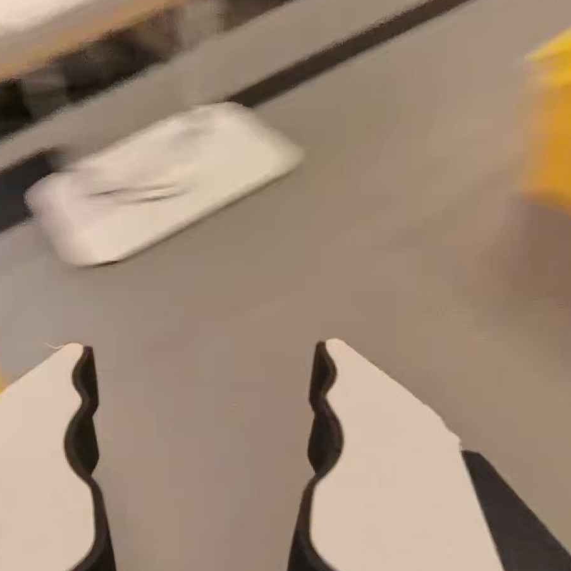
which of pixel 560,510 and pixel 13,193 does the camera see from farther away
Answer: Pixel 13,193 is farther.
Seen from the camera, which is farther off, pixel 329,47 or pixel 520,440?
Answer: Pixel 329,47 is more distant.
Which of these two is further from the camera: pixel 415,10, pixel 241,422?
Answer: Pixel 415,10 is deeper.
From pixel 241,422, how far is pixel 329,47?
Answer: Somewhere around 0.504 meters.
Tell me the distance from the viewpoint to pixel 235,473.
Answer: Its depth is about 0.298 meters.
